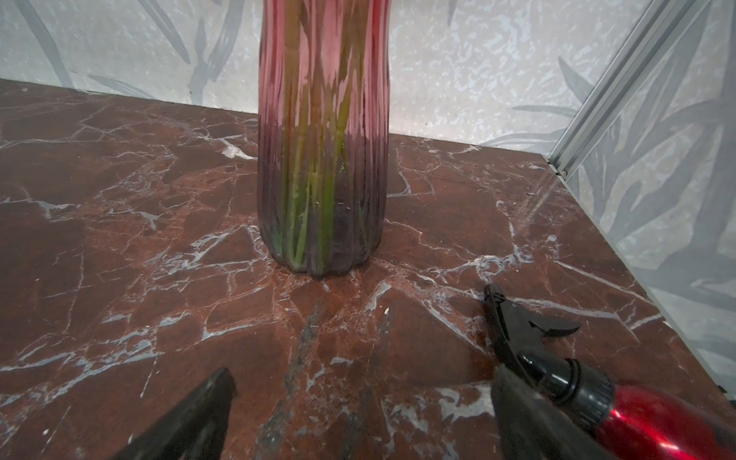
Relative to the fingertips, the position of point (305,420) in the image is lower.
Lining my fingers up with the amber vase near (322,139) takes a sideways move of 18 mm left.
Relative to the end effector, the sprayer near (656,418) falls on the right.
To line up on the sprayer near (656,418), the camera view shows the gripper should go down.
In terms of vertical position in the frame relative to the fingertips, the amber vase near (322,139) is further up.
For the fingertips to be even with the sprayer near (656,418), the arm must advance 17 mm.
